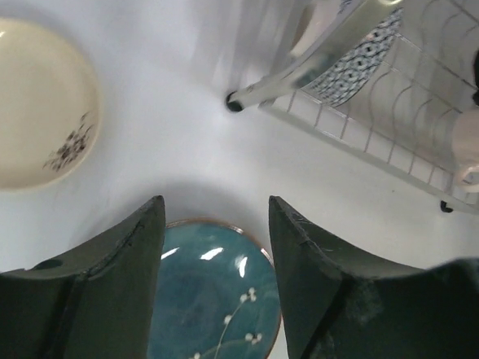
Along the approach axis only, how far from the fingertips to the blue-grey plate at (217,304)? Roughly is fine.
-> 26 millimeters.
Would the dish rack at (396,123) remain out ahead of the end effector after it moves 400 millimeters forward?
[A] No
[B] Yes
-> A
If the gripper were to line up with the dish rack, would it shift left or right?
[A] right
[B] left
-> A
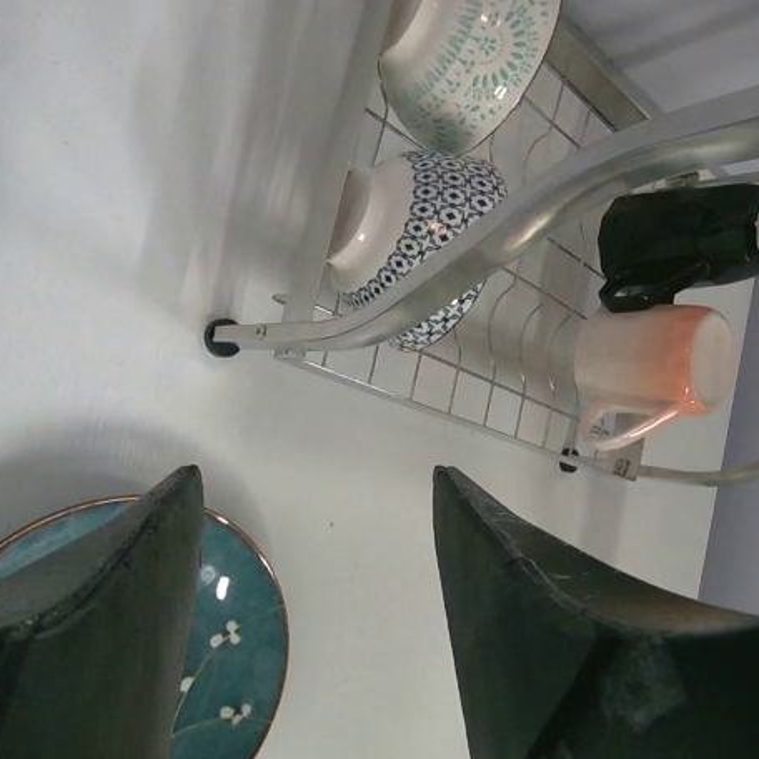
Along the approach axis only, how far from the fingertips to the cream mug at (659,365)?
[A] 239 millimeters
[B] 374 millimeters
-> A
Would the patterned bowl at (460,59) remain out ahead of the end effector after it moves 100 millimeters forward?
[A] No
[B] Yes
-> B
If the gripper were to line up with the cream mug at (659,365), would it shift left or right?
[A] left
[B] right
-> B
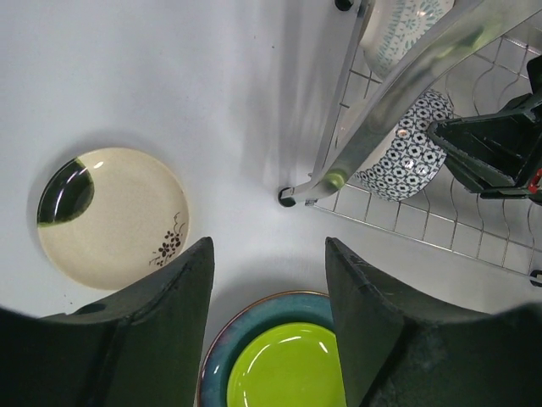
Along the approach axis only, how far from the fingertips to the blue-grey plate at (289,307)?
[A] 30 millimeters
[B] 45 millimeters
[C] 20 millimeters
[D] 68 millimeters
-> D
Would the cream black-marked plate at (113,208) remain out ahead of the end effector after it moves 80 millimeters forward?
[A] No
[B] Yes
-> B
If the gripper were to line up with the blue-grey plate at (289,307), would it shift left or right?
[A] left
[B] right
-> B
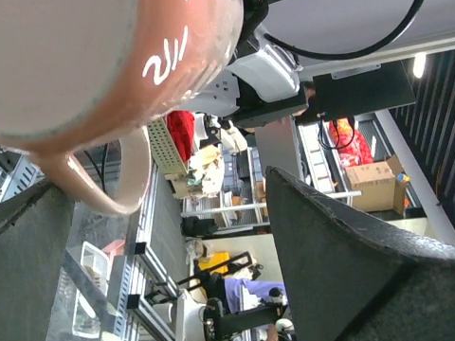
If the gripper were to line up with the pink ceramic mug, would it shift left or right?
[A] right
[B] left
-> B
